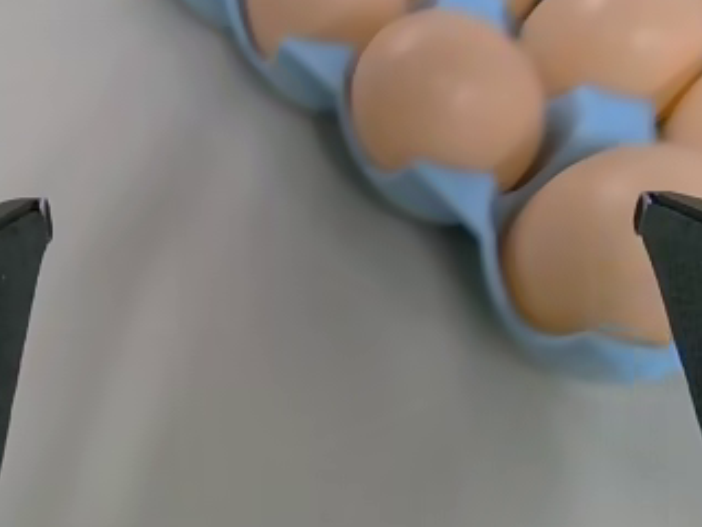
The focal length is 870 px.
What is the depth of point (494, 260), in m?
0.18
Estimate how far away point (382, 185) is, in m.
0.19
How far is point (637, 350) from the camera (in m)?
0.16
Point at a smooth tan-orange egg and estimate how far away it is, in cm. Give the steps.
Position in the image: (589, 216)
Edge pixels: (559, 335), (672, 145)
Size in pixels = √((672 - 559)² + (335 - 145)²) = 221 px
True size ≈ 4.5 cm
Distance = focal length · true size / size in pixels = 870 · 4.5 / 221 = 17.7 cm
